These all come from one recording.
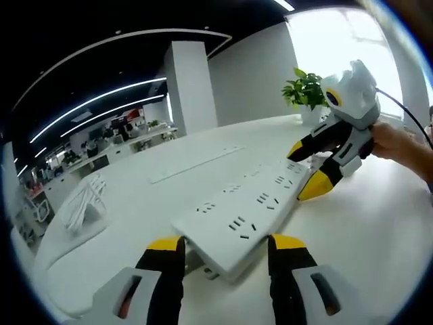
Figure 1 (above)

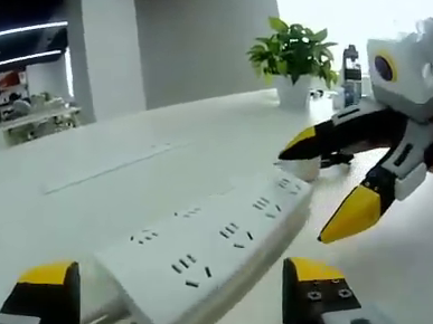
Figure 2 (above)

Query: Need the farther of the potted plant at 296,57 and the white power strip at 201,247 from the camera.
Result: potted plant
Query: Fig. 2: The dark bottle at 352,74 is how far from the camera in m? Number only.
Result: 0.71
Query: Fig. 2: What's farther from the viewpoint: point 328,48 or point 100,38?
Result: point 100,38
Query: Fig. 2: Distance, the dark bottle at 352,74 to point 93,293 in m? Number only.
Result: 0.91
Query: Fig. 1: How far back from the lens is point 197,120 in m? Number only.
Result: 2.77
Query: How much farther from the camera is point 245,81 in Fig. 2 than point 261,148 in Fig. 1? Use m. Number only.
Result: 2.16
